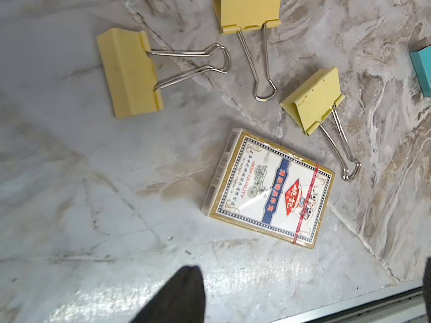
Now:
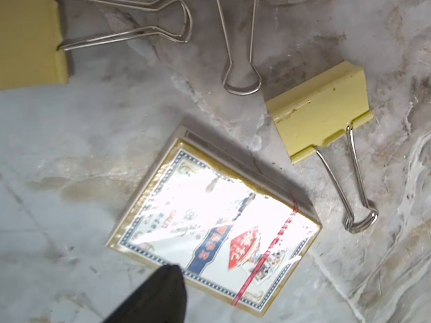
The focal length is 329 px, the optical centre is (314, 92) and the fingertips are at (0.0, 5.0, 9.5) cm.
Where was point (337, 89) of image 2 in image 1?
[325, 80]
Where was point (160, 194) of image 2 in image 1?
[237, 169]
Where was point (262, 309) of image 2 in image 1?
[312, 241]
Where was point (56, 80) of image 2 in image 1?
[156, 108]
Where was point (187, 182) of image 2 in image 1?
[252, 158]
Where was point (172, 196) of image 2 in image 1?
[245, 169]
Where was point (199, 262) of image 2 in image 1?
[268, 214]
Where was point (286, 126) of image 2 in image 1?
[303, 108]
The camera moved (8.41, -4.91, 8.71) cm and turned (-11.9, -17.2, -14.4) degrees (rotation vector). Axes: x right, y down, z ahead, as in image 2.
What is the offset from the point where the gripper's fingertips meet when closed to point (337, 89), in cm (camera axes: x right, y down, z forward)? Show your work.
Match in image 1: (325, 80)
Lens distortion: small
Without the rotation = (325, 80) rotated by (11.9, 17.2, 14.4) degrees = (441, 24)
Shift in x = 441 - 337 = 104 px
Pixels from centre = 441 - 314 = 127 px
Depth = (focal length × move right - pixels from centre × move ahead) / shift = (329 × 8.41 - 127 × 8.71) / 104 = (2766.89 - 1106.17) / 104 = 1660.72 / 104 = 16.0 cm
Right of the camera = (x - centre x) × depth / focal length = (337 - 314) × 16.0 / 329 = 1.1 cm
Down from the camera = (y - centre y) × depth / focal length = (89 - 92) × 16.0 / 329 = -0.1 cm
From the fingertips = (right, down, depth) - fingertips = (1.1, -0.1, 16.0) - (0.0, 5.0, 9.5) = (1.1, -5.1, 6.5) cm
Between the fingers? no
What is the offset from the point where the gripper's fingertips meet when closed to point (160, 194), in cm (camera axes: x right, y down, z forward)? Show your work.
Match in image 1: (237, 169)
Lens distortion: small
Without the rotation = (237, 169) rotated by (11.9, 17.2, 14.4) degrees = (330, 90)
Shift in x = 330 - 160 = 170 px
Pixels from centre = 330 - 314 = 16 px
Depth = (focal length × move right - pixels from centre × move ahead) / shift = (329 × 8.41 - 16 × 8.71) / 170 = (2766.89 - 139.36) / 170 = 2627.53 / 170 = 15.5 cm
Right of the camera ≈ -7.2 cm
Down from the camera ≈ 4.5 cm
From the fingertips = (right, down, depth) - fingertips = (-7.2, 4.5, 15.5) - (0.0, 5.0, 9.5) = (-7.2, -0.5, 6.0) cm
Between the fingers? no
